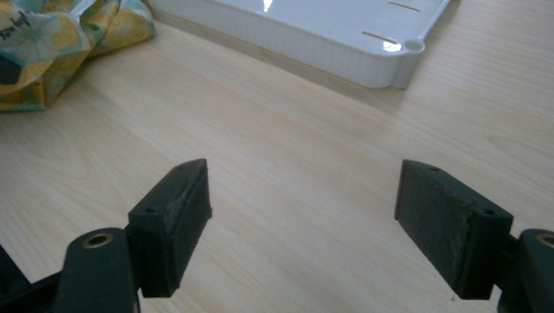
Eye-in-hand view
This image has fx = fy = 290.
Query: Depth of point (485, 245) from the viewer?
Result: 2.7 in
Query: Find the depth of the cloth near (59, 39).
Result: 9.2 in
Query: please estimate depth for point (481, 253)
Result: 2.7 in
